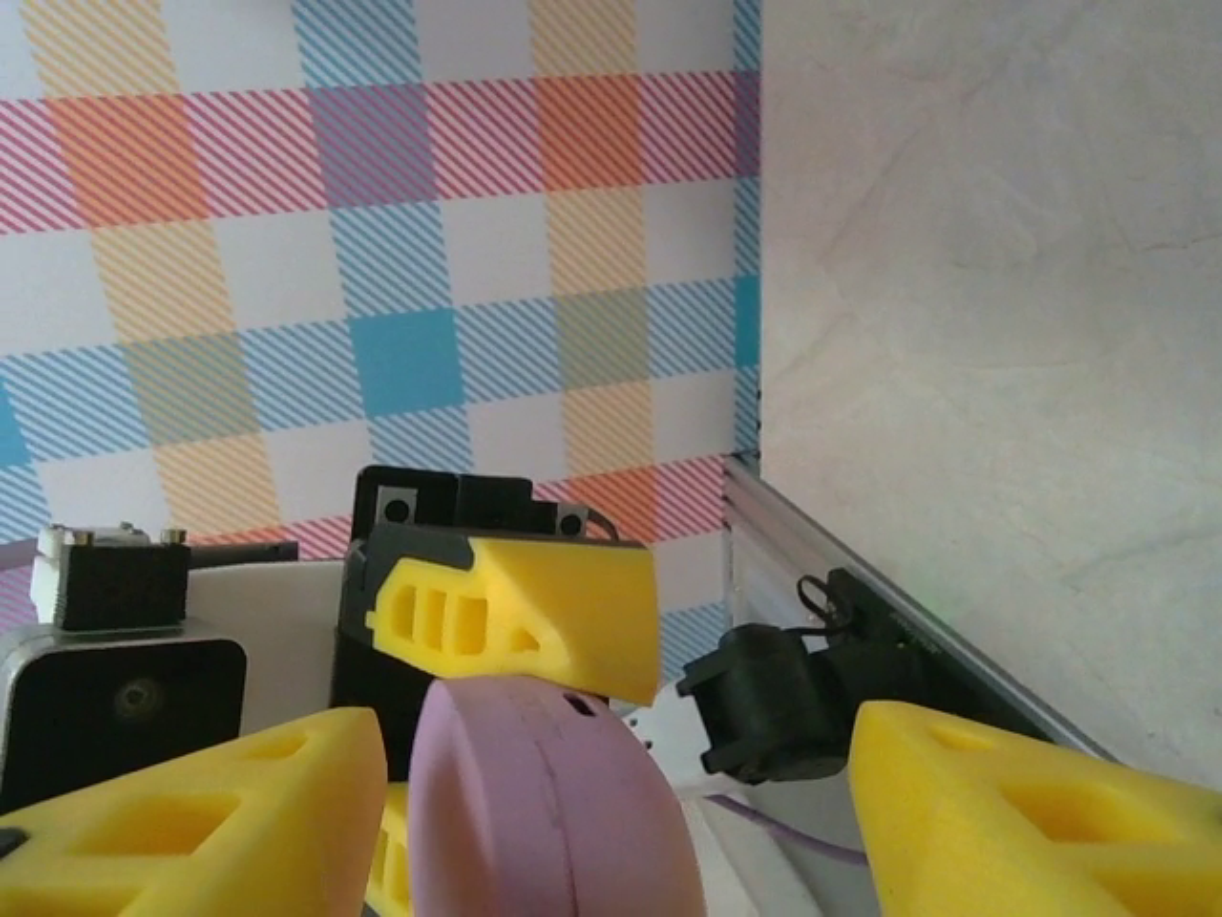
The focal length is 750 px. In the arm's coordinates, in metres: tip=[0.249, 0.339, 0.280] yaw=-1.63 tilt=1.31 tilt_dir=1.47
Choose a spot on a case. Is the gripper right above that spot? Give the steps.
Case: at (545, 803)
Spot straight below the gripper: (614, 744)
Error right in the image: about 0.008 m, ignoring height (the point only appears left of the landing spot because of the viewpoint)
Error up in the image: about 0.001 m
Image right, in the arm's axes = (cos(yaw), sin(yaw)) = (cos(-1.63), sin(-1.63)) = (-0.059, -0.998)
Image up, in the arm's axes = (-sin(yaw), cos(yaw)) = (0.998, -0.059)
Move = error right * image right + error up * image up = 0.008 * (-0.059, -0.998) + 0.001 * (0.998, -0.059) = (0.001, -0.008) m
New position = tip + move = (0.249, 0.339) + (0.001, -0.008) = (0.250, 0.331) m
Length of the move = sqrt(0.001^2 + (-0.008)^2) = 0.008 m
Lined up (within 0.02 m)? 0.008 < 0.02, so yes
